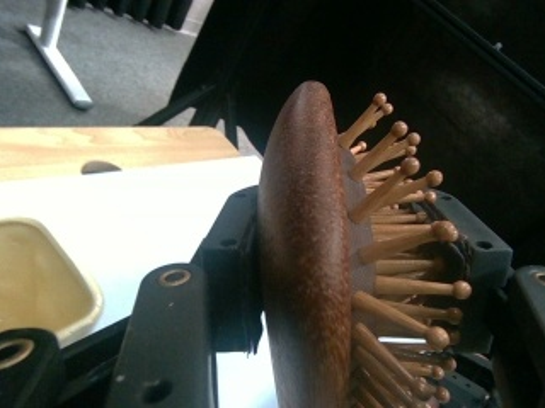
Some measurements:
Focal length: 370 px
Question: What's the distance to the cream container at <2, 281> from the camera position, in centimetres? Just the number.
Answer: 23.1

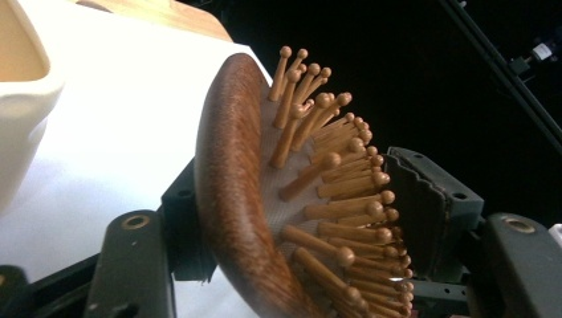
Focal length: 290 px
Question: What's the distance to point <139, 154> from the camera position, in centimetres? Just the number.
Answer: 23.8

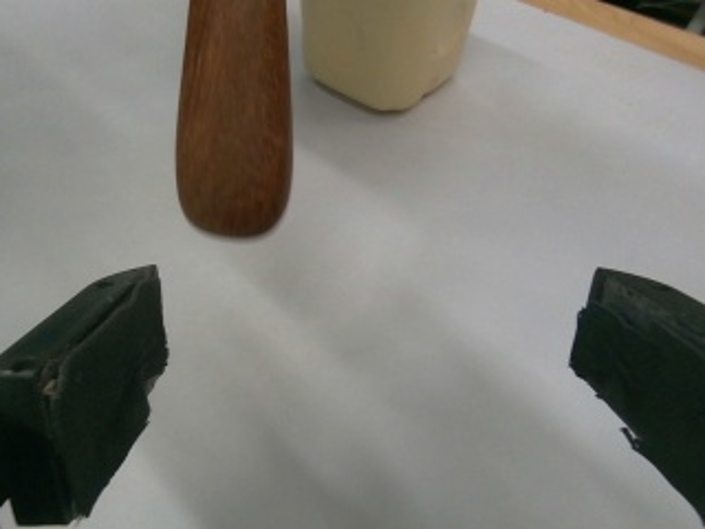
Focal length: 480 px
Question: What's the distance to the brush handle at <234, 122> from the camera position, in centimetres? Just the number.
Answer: 11.1

